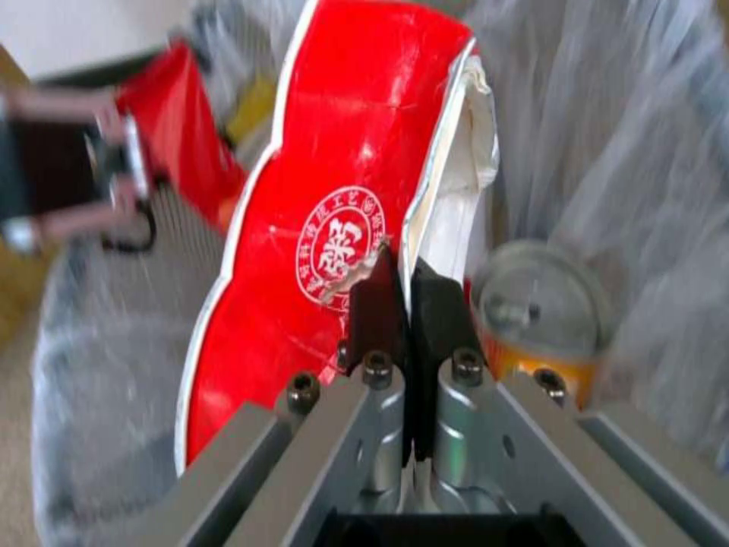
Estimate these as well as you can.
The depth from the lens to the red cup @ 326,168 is 142 millimeters.
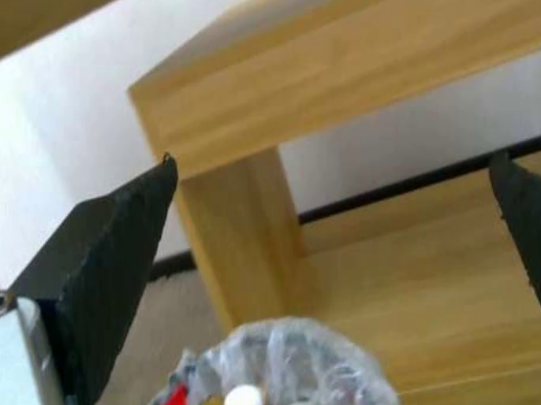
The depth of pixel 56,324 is 77 millimeters.
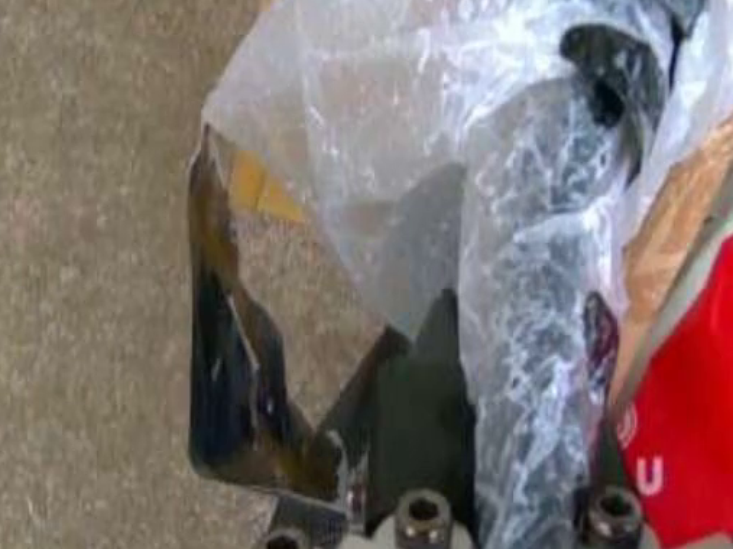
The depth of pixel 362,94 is 128 millimeters.
